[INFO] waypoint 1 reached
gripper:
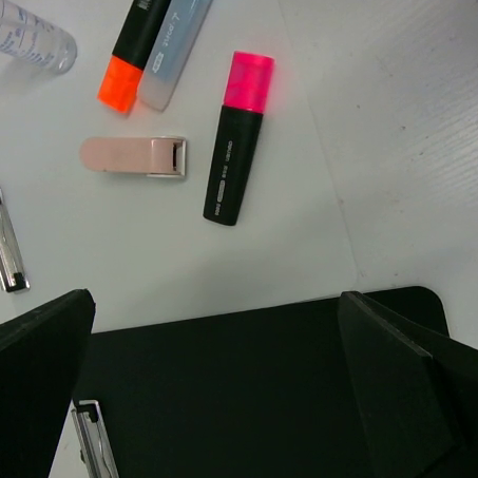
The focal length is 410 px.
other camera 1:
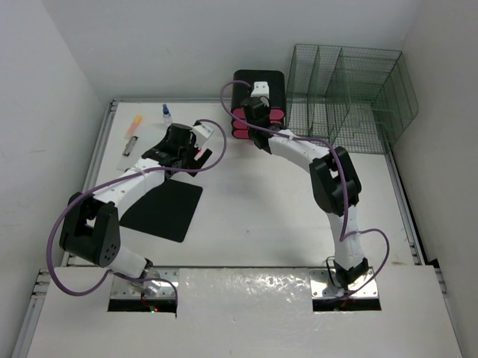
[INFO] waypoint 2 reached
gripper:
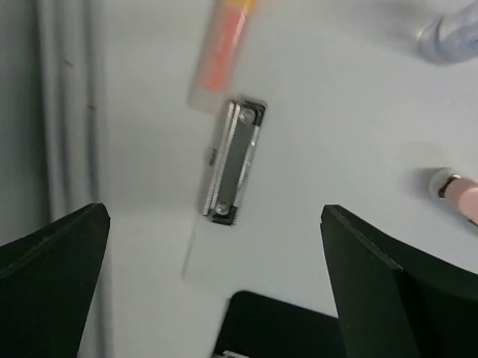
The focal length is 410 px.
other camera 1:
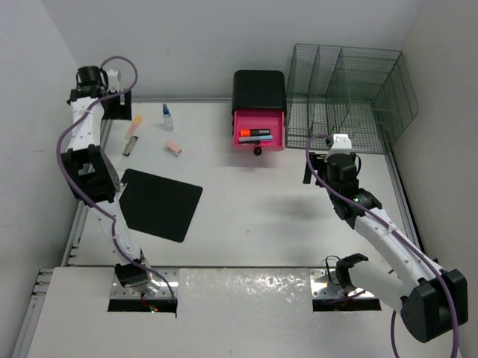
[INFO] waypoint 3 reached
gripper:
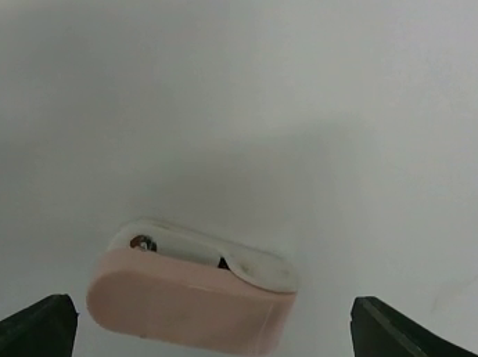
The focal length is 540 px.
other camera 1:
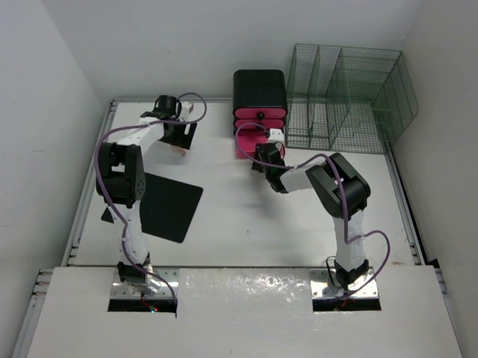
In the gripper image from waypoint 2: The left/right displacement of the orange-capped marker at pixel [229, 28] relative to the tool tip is 0.6 centimetres right.
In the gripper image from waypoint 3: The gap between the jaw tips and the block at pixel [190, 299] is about 1.3 centimetres.
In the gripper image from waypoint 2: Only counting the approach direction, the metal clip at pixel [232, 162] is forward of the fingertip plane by 11.1 centimetres.
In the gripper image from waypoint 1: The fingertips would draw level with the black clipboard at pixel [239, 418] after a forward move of 1.3 centimetres.
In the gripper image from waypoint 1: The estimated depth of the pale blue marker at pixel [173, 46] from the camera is 26.1 centimetres.
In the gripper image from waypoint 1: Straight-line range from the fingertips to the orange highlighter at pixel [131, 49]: 20.3 centimetres.
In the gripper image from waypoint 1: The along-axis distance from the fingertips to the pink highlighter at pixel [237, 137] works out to 13.1 centimetres.
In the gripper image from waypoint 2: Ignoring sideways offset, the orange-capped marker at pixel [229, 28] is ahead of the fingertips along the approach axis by 17.1 centimetres.
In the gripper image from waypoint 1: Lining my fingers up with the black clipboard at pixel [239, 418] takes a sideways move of 1.2 centimetres right.
